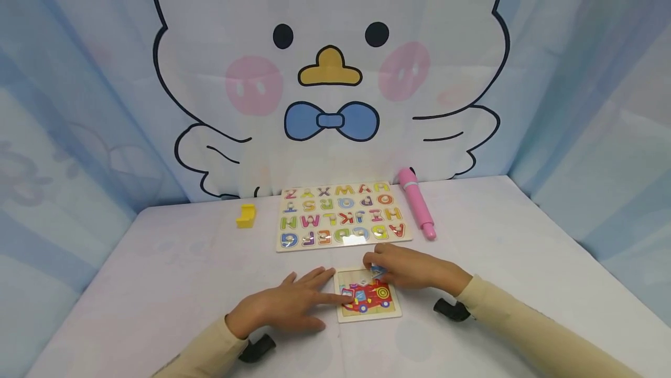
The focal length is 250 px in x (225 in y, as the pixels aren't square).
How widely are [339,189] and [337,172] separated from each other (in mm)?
54

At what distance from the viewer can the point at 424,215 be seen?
1.900 ft

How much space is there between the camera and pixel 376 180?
710 millimetres

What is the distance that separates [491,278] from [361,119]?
433mm

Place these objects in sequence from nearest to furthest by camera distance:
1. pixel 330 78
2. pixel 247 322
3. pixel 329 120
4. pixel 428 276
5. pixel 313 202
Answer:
1. pixel 247 322
2. pixel 428 276
3. pixel 330 78
4. pixel 329 120
5. pixel 313 202

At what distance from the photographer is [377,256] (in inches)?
17.83

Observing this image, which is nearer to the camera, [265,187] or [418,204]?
[418,204]

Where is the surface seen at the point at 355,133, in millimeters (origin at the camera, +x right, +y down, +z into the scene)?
(52, -149, 598)

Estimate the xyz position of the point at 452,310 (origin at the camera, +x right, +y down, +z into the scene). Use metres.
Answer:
(0.185, 0.203, 0.394)

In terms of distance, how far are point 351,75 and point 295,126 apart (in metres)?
0.173

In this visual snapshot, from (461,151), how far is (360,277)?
0.436 meters

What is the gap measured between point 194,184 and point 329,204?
1.112 feet

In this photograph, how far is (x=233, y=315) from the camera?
0.346m

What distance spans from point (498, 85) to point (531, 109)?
10.6 centimetres

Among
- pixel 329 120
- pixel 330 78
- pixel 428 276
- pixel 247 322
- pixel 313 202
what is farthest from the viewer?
pixel 313 202

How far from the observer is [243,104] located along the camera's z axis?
48.2 cm

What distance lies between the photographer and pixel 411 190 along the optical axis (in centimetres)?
63.7

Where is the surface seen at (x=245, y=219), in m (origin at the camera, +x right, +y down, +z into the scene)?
(-0.207, 0.073, 0.594)

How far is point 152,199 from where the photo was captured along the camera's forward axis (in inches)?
26.73

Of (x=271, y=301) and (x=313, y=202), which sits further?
(x=313, y=202)

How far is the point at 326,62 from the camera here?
1.646ft

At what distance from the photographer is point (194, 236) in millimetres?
582

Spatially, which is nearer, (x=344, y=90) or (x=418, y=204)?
(x=344, y=90)
